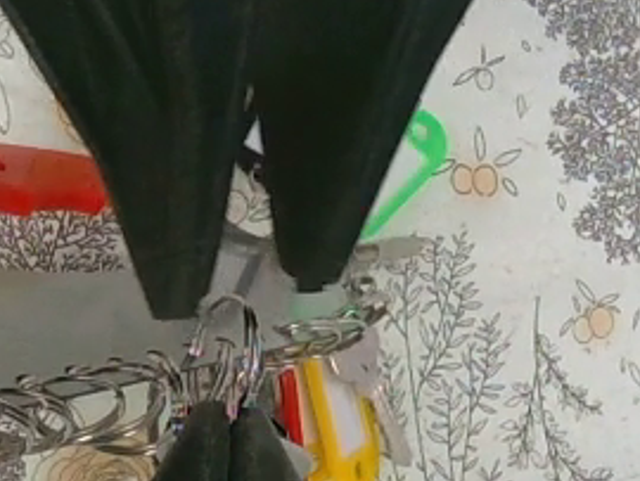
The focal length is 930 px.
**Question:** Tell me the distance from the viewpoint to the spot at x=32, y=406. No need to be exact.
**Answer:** About 5 inches.

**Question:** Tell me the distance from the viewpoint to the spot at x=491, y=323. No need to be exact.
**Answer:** About 11 inches.

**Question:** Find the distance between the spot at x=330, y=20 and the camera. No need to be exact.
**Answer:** About 6 inches.

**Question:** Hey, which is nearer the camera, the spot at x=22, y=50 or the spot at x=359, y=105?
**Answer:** The spot at x=359, y=105.

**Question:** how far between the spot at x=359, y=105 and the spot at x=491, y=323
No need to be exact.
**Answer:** About 6 inches.

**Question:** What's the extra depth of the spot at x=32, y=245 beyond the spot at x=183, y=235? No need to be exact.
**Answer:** About 4 inches.

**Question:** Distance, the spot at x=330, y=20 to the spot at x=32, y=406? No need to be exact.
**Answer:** About 3 inches.

